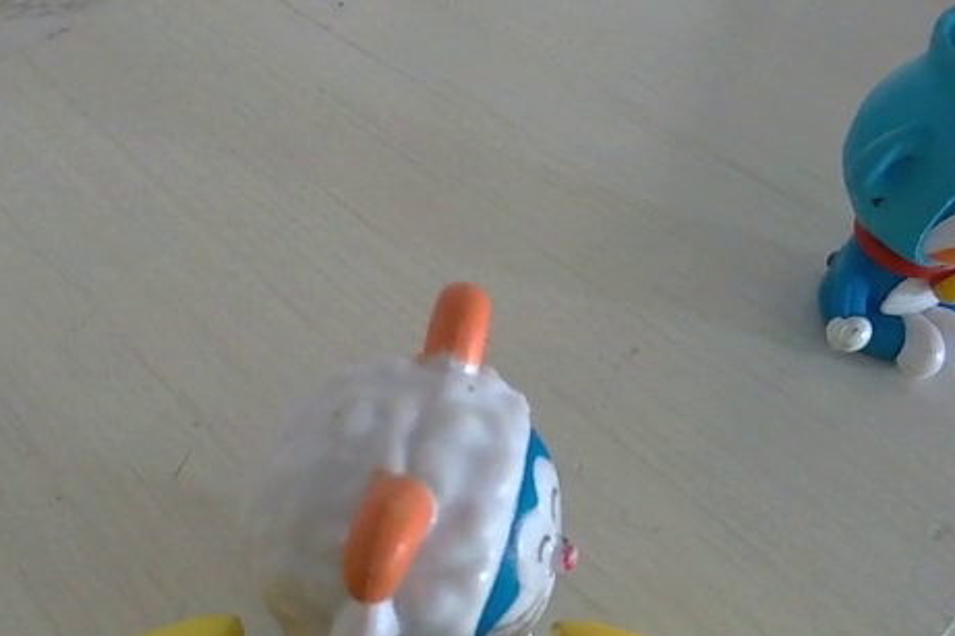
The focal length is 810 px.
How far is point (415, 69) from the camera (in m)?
0.168
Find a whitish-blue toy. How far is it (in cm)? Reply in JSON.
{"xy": [404, 539], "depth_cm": 6.6}
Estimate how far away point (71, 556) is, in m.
0.107
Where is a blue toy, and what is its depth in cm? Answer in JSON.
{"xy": [943, 187], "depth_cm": 9.5}
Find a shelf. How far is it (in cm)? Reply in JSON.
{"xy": [42, 291], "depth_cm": 13.5}
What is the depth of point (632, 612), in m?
0.100
